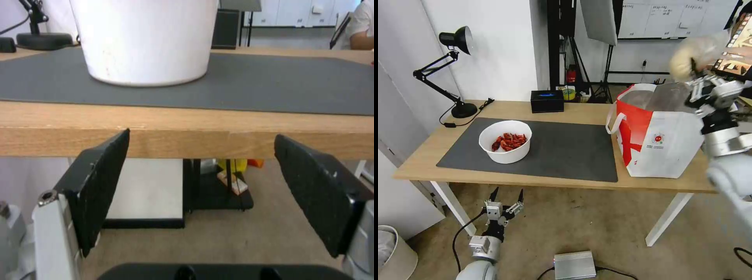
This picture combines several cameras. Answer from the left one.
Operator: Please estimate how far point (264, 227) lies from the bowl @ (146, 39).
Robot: 113.9 cm
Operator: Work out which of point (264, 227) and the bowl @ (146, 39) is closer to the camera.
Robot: the bowl @ (146, 39)
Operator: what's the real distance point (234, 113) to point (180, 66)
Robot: 9.7 cm
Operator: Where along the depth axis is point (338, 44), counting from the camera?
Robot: 202.6 cm
